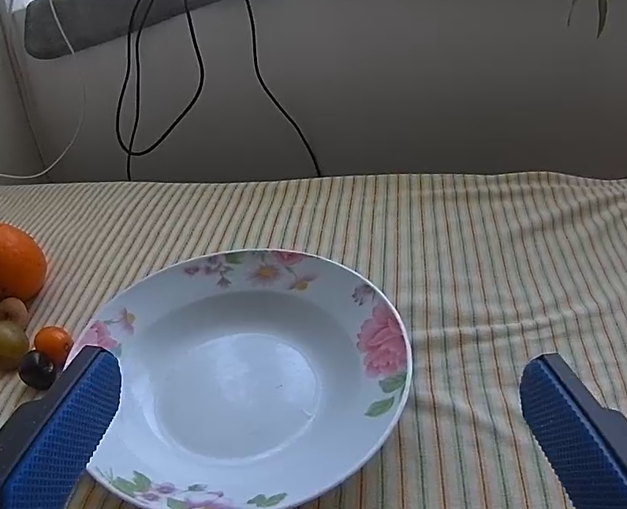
Ranking pixel (368,436) and the floral plate @ (378,342) by depth, the farther comes out as the floral plate @ (378,342).
Measured from the camera, pixel (55,304) is 32.2 cm away.
The nearer to the camera, of pixel (483,274) and pixel (124,91), is pixel (483,274).
The camera sees pixel (583,302) at a depth of 27.5 cm.
Looking through the camera, pixel (194,217) is about 39.6 cm away.
The estimated distance from pixel (194,217) to the floral plate @ (378,342) is 21.7 cm.
Looking through the camera, pixel (13,76) is about 55.3 cm away.
